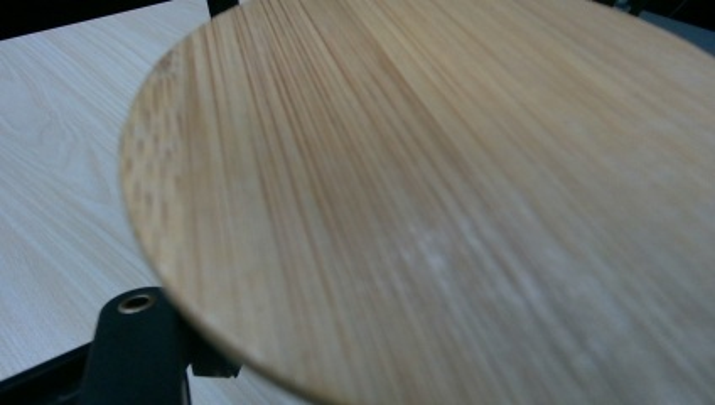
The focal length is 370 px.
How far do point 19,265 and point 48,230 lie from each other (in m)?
0.03

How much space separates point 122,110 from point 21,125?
0.254 ft

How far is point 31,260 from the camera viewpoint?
225 mm

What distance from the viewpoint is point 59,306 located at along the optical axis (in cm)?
20.6

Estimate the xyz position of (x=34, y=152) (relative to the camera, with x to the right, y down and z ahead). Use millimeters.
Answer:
(-254, -40, 287)

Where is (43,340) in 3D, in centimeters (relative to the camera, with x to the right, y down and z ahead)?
(-16.7, 7.3, 19.4)

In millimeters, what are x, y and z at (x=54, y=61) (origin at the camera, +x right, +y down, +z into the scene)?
(-309, -146, 373)

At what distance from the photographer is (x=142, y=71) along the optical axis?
372 mm

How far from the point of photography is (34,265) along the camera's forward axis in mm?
223

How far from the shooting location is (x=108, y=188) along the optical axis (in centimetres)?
26.7

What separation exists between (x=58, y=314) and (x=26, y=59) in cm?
31.7

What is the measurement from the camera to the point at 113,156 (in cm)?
28.9

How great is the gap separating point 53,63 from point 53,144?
0.450 feet

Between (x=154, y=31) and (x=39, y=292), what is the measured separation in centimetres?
34.0

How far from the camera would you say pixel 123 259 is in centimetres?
22.9

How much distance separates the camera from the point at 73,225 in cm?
24.3

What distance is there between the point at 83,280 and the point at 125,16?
0.38 metres

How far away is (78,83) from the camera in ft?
1.15

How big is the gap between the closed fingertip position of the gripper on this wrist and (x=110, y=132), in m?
0.30
